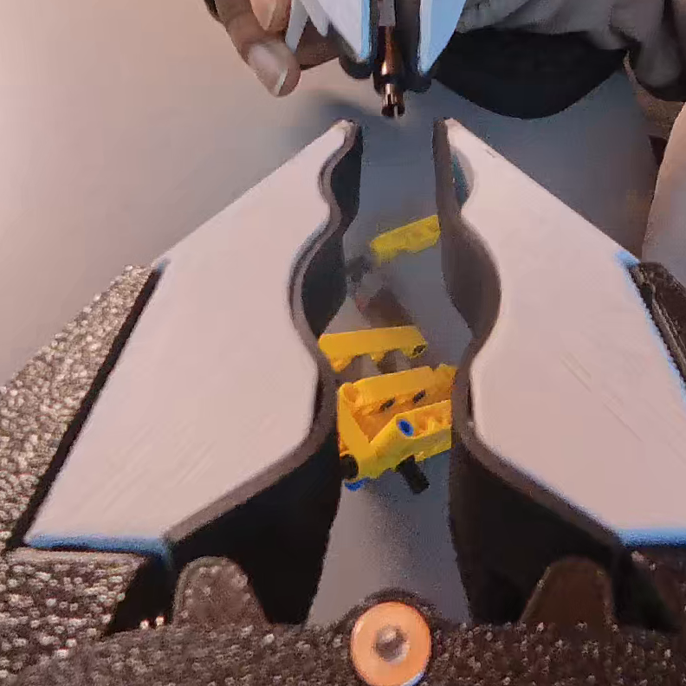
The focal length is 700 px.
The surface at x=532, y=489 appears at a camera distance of 7.0 cm.
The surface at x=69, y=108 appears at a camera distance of 27.0 cm.
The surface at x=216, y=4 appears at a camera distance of 20.7 cm.
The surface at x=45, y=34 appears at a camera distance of 29.1 cm.
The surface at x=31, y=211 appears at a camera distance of 23.9 cm.
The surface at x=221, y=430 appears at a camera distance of 7.8 cm.
